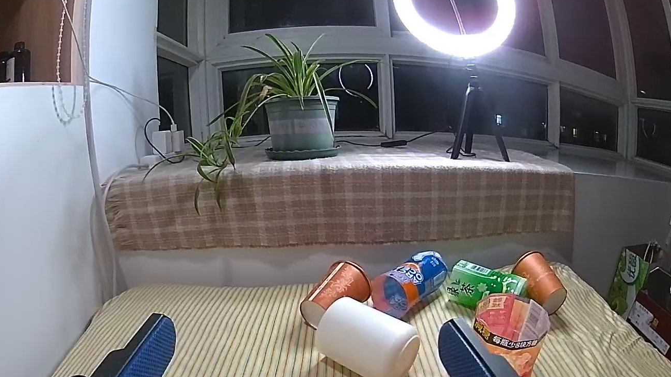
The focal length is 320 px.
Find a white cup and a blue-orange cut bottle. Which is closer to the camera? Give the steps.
White cup: pixel (368, 347), depth ≈ 28.9 cm
Blue-orange cut bottle: pixel (411, 285), depth ≈ 40.1 cm
Compare the depths: 28.9 < 40.1
Closer to the camera: white cup
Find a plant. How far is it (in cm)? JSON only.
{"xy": [300, 120], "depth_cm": 55.6}
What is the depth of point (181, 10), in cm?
94.5
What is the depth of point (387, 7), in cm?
100.4
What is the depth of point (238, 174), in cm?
49.6
